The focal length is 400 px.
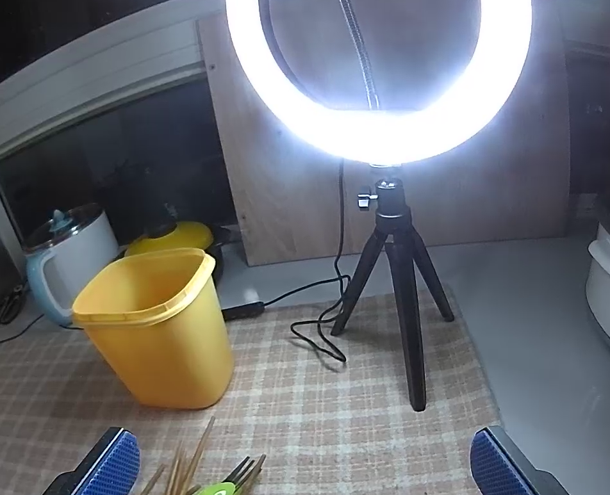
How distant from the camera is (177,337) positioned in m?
0.333

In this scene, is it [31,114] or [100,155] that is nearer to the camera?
[31,114]

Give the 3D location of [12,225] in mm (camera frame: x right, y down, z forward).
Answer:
(-698, -87, 761)

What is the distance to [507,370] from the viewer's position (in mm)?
360

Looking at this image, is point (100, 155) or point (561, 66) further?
point (100, 155)

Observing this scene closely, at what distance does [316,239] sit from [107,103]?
0.444 m

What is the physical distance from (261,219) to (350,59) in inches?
11.07

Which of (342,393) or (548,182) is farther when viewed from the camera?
(548,182)

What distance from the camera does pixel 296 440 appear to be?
334 mm

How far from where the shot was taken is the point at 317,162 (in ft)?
1.899

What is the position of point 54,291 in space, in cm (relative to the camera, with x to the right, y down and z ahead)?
(-41.2, 5.6, 55.5)

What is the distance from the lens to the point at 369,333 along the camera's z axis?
450 millimetres

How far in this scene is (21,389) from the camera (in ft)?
1.492

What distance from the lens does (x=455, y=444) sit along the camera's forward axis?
29.8 centimetres

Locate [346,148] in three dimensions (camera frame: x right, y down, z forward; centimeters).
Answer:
(3.5, -8.4, 32.3)

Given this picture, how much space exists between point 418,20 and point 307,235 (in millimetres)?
378

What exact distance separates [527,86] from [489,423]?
19.25 inches

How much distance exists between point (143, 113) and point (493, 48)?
0.622 meters

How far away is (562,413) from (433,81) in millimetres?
459

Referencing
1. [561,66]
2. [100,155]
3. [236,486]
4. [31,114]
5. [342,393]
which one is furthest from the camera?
[100,155]

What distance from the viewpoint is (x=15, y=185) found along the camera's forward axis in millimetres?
725

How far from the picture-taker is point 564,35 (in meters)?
0.479

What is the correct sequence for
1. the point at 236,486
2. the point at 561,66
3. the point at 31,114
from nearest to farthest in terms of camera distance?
the point at 236,486
the point at 561,66
the point at 31,114
